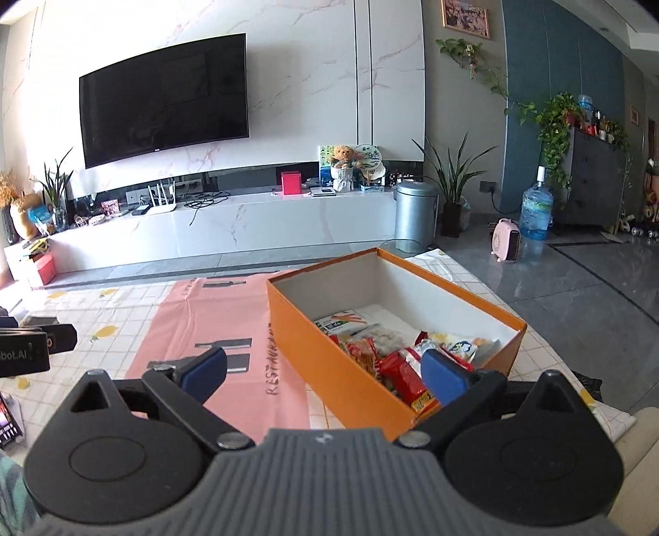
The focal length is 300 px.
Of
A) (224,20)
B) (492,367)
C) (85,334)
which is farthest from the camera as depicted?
(224,20)

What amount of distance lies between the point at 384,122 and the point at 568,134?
1.618 m

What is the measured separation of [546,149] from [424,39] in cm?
137.3

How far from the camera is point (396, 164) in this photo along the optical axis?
202.3 cm

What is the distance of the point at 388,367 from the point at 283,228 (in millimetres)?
1565

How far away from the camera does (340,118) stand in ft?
5.978

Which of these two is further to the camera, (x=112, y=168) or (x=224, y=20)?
(x=112, y=168)

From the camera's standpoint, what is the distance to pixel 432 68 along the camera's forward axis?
67.85 inches

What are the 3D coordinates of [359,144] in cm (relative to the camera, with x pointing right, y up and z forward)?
(22.8, 88.1, 192.5)

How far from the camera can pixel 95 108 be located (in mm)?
1377

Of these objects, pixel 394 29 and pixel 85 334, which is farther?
pixel 394 29

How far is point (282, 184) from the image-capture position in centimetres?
203.1

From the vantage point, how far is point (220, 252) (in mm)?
1847

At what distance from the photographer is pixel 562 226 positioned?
7.215 feet

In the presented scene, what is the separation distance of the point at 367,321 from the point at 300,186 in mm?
1562

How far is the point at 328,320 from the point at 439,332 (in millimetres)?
186

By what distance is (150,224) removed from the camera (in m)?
1.682

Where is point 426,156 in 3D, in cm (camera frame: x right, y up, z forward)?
(71.8, 85.7, 199.2)

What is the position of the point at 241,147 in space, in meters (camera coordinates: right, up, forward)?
(-0.540, 0.829, 1.813)

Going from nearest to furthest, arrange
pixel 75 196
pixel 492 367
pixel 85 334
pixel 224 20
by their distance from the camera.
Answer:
1. pixel 492 367
2. pixel 85 334
3. pixel 224 20
4. pixel 75 196

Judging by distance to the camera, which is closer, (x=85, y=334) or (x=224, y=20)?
(x=85, y=334)

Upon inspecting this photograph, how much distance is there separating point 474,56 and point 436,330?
229.1 centimetres

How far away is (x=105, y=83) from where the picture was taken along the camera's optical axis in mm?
1316
